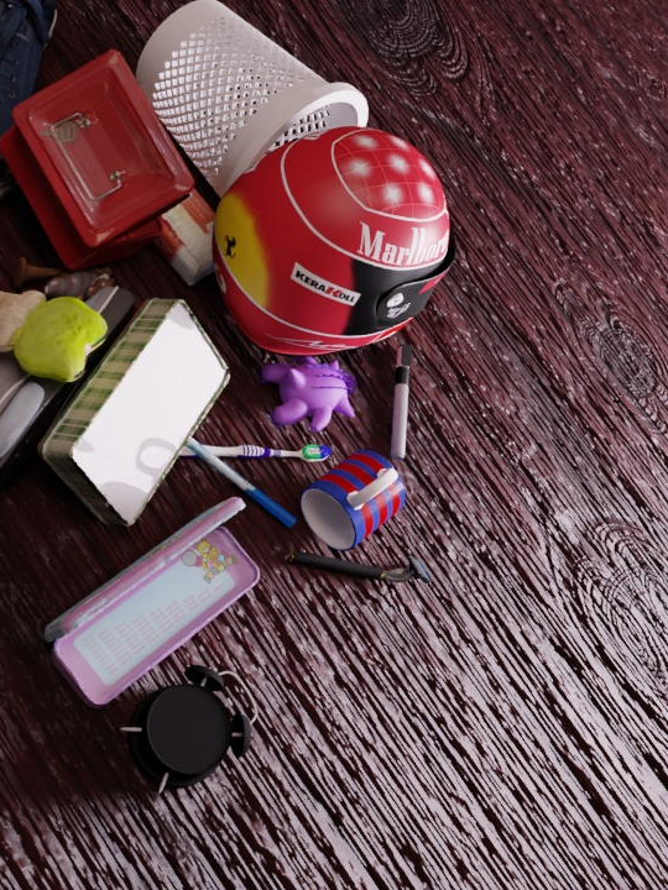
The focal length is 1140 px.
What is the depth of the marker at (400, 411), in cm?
124.5
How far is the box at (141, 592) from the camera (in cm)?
101.7
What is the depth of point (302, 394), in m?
1.159
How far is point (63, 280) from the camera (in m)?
1.124
